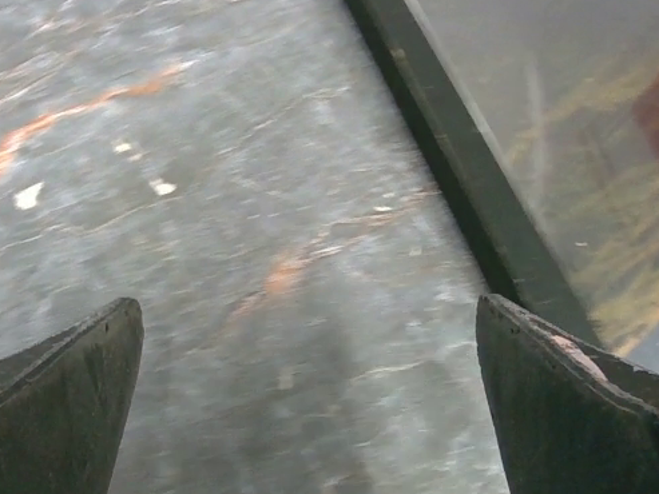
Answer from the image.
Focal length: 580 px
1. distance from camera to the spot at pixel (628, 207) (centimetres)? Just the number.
24.4
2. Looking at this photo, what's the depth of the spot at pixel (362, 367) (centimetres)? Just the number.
20.1
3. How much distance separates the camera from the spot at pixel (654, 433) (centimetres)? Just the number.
7.3
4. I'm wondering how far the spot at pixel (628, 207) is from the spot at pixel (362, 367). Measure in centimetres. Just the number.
13.5
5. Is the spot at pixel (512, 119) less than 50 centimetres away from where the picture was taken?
Yes.
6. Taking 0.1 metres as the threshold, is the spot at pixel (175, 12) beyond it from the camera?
Yes.
